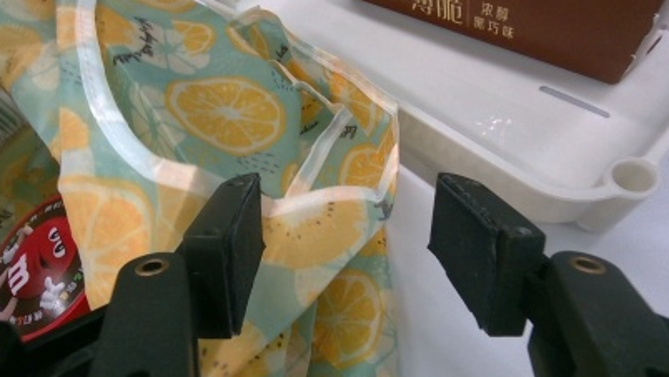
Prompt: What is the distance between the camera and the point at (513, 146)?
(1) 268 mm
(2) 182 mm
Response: 2

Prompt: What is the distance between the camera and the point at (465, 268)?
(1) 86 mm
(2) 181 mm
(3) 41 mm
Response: 1

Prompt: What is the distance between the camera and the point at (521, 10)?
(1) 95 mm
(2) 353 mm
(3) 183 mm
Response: 3

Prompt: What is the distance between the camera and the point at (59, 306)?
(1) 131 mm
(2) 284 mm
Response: 1

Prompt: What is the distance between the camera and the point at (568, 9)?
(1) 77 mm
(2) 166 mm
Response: 2

